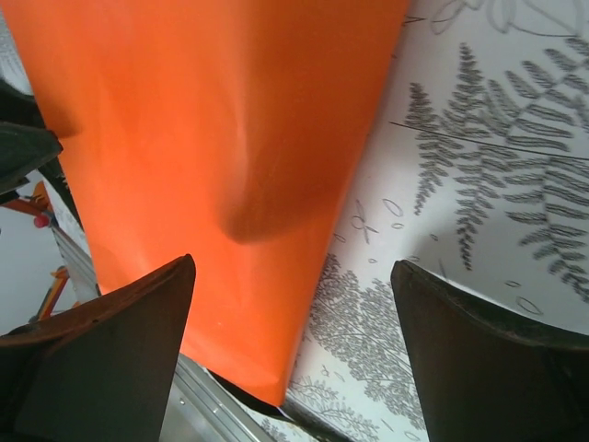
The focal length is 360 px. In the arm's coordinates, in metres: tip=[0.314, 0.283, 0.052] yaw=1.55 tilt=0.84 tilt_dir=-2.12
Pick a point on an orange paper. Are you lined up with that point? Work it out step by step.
Orange paper: at (209, 120)
Where the gripper would land if lowered straight down: (325, 246)
Offset right in the picture ≈ -0.040 m
Offset up in the picture ≈ 0.054 m
Picture right, in the arm's axes = (cos(yaw), sin(yaw)) = (cos(1.55), sin(1.55)) = (0.021, 1.000)
Picture up, in the arm's axes = (-sin(yaw), cos(yaw)) = (-1.000, 0.021)
Move = offset right × picture right + offset up × picture up = -0.040 × (0.021, 1.000) + 0.054 × (-1.000, 0.021) = (-0.055, -0.039) m
New position = tip + move = (0.314, 0.283) + (-0.055, -0.039) = (0.259, 0.244) m
Distance to move = √((-0.055)² + (-0.039)²) = 0.067 m
Lined up (within 0.02 m)? 0.067 ≥ 0.02, so no
